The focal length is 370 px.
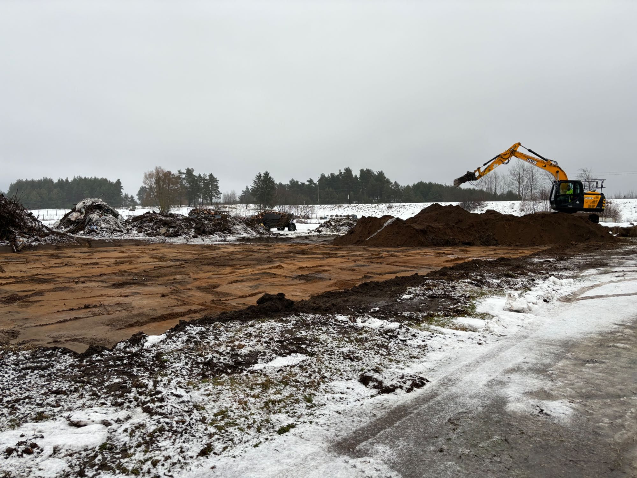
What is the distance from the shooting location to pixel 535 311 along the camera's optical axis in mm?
4926

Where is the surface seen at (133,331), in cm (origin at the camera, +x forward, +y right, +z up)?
(403, -202, -101)

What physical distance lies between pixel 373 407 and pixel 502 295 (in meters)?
4.15

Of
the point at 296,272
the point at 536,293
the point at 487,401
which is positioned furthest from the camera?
the point at 296,272

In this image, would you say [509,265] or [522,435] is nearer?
[522,435]

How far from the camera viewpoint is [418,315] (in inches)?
180

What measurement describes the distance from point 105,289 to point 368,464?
6.00 meters

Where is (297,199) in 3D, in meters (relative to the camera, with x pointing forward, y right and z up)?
(67.38, -3.87, 7.13)

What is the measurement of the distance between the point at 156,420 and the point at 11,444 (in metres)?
0.70

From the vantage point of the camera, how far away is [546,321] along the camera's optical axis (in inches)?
176

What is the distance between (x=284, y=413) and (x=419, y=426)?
853 millimetres

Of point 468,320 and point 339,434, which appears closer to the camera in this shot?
point 339,434

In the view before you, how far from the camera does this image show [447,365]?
3223 millimetres

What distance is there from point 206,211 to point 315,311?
2783cm

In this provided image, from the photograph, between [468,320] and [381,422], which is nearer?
[381,422]

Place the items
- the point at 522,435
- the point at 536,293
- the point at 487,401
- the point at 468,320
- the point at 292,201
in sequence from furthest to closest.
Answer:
1. the point at 292,201
2. the point at 536,293
3. the point at 468,320
4. the point at 487,401
5. the point at 522,435

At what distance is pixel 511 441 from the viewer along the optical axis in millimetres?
2115

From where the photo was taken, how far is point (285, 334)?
3.79 m

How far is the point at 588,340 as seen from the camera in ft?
12.5

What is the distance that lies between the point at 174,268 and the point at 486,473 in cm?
872

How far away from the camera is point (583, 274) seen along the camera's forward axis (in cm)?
796

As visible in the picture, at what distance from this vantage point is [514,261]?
10156 mm

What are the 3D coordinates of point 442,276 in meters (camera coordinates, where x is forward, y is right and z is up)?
(7.37, 2.48, -0.74)
